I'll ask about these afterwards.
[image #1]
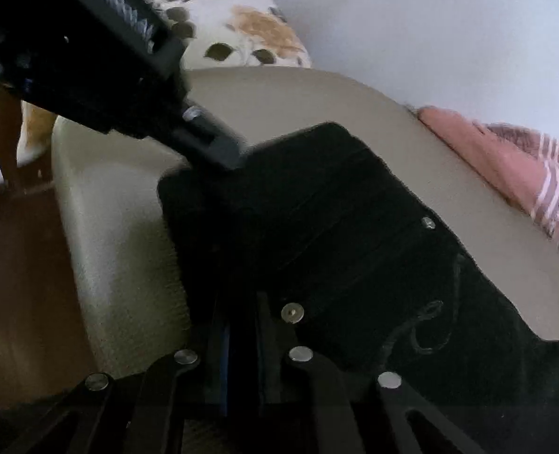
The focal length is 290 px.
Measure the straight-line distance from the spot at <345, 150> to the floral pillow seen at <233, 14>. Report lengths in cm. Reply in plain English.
They're about 48.9 centimeters apart.
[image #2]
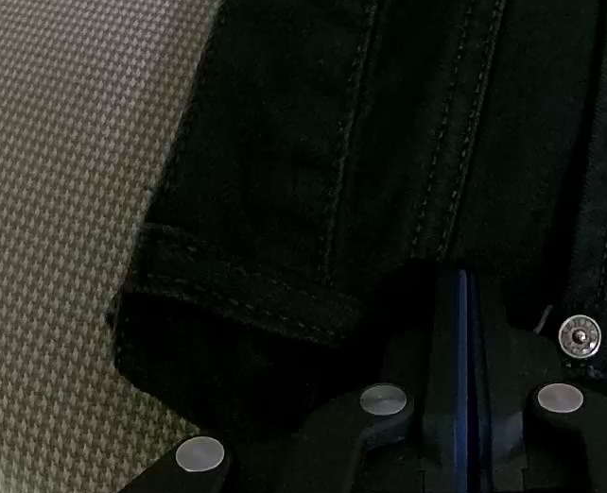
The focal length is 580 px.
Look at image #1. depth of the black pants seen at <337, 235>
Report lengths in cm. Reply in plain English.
About 15.3 centimeters from the camera.
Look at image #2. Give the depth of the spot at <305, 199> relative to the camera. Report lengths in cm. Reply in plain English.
The depth is 11.1 centimeters.
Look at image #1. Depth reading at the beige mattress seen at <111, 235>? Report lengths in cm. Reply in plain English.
15.0 centimeters.
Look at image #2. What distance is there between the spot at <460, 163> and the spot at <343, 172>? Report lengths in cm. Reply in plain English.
About 2.6 centimeters, straight-line.
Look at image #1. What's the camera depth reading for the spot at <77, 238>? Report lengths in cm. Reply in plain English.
14.2 centimeters from the camera.
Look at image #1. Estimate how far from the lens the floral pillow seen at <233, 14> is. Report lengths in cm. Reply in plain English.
Estimated at 47.2 centimeters.
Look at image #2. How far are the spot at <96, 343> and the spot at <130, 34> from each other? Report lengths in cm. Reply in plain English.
My estimate is 9.1 centimeters.
